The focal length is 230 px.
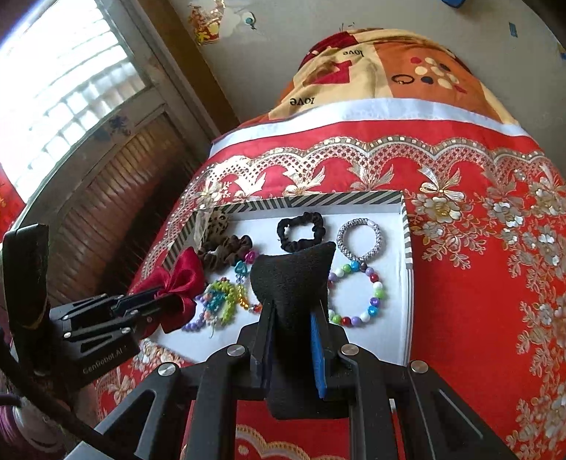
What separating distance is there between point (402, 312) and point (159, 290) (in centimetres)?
23.2

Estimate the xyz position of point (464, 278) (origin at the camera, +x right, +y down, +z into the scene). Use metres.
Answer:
(0.188, 0.045, 0.176)

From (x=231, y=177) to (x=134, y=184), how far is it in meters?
0.308

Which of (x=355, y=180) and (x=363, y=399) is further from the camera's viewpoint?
(x=355, y=180)

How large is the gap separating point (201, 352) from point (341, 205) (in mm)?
253

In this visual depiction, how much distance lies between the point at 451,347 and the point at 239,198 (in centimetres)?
39.3

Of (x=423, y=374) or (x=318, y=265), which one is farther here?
(x=318, y=265)

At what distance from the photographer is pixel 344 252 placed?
24.6 centimetres

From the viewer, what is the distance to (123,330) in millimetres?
114

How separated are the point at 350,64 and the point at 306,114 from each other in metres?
0.218

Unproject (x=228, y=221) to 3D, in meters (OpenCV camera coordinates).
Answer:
(-0.088, -0.014, 0.364)

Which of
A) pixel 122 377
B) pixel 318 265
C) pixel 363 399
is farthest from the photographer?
pixel 122 377

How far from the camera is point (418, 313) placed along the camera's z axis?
0.178m

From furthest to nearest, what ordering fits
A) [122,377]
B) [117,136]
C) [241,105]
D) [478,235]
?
[241,105] > [117,136] > [122,377] > [478,235]

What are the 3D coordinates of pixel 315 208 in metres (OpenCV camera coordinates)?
(0.042, -0.029, 0.296)

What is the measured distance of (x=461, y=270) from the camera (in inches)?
7.20

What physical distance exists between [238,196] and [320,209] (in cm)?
18.2

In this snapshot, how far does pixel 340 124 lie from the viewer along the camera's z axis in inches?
13.96

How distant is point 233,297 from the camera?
263 mm

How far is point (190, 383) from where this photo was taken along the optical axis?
62mm

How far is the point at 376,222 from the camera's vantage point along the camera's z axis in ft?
0.855

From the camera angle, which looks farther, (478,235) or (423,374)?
(478,235)

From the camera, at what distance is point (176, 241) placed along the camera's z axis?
34.1 centimetres
